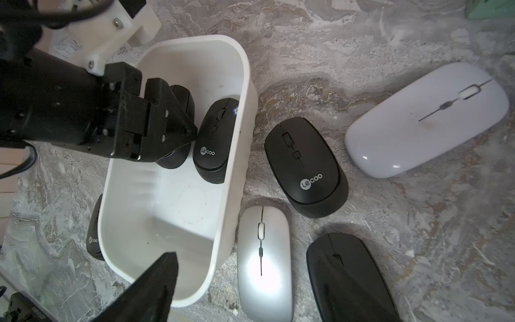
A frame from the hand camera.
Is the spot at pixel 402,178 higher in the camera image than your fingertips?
Yes.
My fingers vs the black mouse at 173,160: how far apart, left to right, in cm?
9.5cm left, more or less.
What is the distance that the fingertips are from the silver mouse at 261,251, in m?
The silver mouse at 261,251 is 0.093m away.
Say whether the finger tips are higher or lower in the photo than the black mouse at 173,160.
In the photo, the finger tips appear lower than the black mouse at 173,160.
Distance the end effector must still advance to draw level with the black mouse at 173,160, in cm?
14.1cm ahead.
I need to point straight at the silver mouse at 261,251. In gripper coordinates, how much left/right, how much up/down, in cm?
It's 1.4cm right and 6.9cm down in the gripper's frame.
